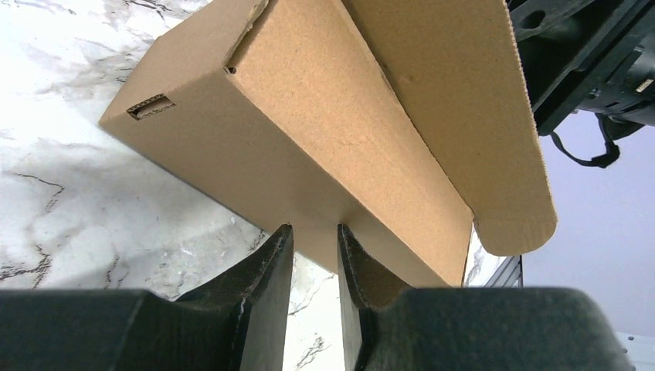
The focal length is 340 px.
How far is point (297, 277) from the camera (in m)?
0.226
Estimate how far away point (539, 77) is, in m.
0.152
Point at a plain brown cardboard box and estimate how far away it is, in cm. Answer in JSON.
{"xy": [265, 112], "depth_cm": 9.2}
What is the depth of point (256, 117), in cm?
9.5
